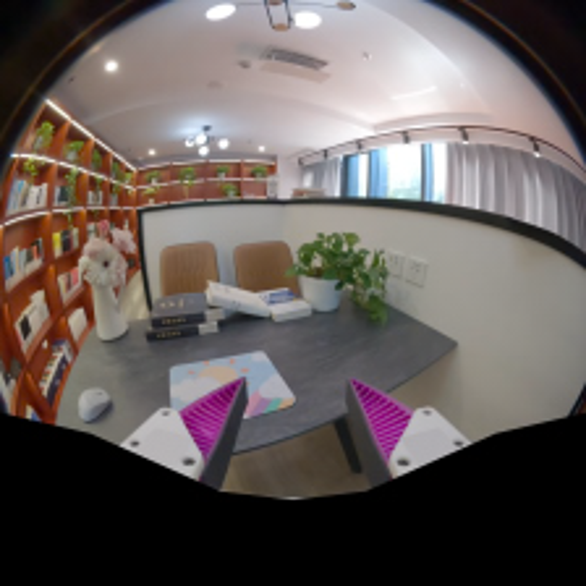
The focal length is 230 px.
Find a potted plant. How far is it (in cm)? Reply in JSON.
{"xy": [336, 270], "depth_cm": 74.5}
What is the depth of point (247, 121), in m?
2.346
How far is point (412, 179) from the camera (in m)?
2.457
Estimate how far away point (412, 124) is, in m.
1.773
